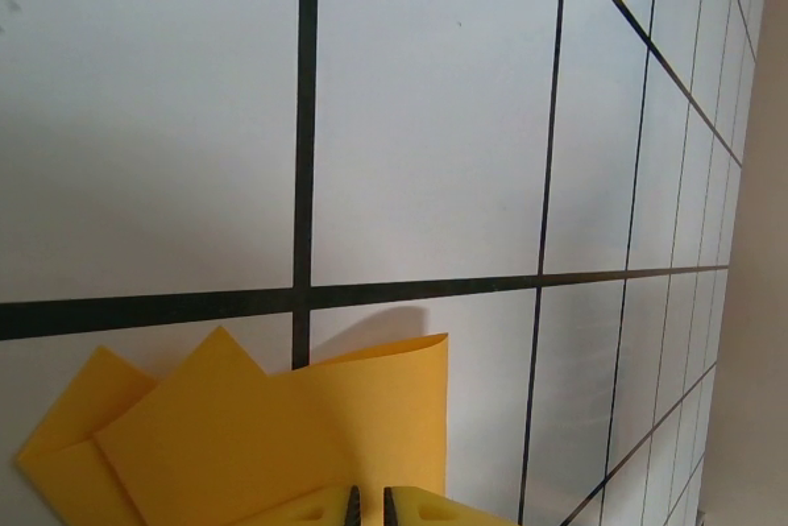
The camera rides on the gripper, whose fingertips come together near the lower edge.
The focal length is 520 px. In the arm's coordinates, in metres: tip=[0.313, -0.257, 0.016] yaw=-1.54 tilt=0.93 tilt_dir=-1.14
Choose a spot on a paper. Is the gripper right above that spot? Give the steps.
Paper: pixel (249, 437)
Where the gripper would land: (364, 506)
Offset right in the image ≈ -0.023 m
Offset up in the image ≈ 0.019 m
Image right, in the arm's axes = (cos(yaw), sin(yaw)) = (cos(-1.54), sin(-1.54)) = (0.031, -1.000)
Image up, in the arm's axes = (-sin(yaw), cos(yaw)) = (1.000, 0.031)
Move = offset right * image right + offset up * image up = -0.023 * (0.031, -1.000) + 0.019 * (1.000, 0.031) = (0.018, 0.024) m
New position = tip + move = (0.313, -0.257) + (0.018, 0.024) = (0.331, -0.233) m
Distance to move = sqrt(0.018^2 + 0.024^2) = 0.030 m
Lined up (within 0.02 m)? 0.030 >= 0.02, so no
